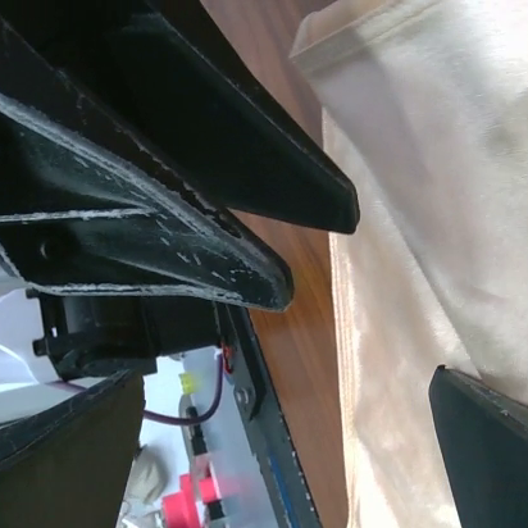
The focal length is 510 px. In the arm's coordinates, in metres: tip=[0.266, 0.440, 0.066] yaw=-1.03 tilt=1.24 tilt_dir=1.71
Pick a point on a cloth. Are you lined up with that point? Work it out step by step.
Cloth: pixel (509, 135)
Spot straight below the gripper: (427, 345)
Offset right in the picture ≈ 0.019 m
Offset up in the picture ≈ 0.068 m
Picture right, in the arm's axes = (cos(yaw), sin(yaw)) = (cos(-1.03), sin(-1.03)) = (0.515, -0.857)
Picture up, in the arm's axes = (-sin(yaw), cos(yaw)) = (0.857, 0.515)
Move = offset right × picture right + offset up × picture up = 0.019 × (0.515, -0.857) + 0.068 × (0.857, 0.515) = (0.068, 0.019) m
Target = tip + move = (0.266, 0.440) + (0.068, 0.019) = (0.334, 0.459) m
Length of the move = √(0.068² + 0.019²) = 0.071 m
Lined up (within 0.02 m)? 0.071 ≥ 0.02, so no
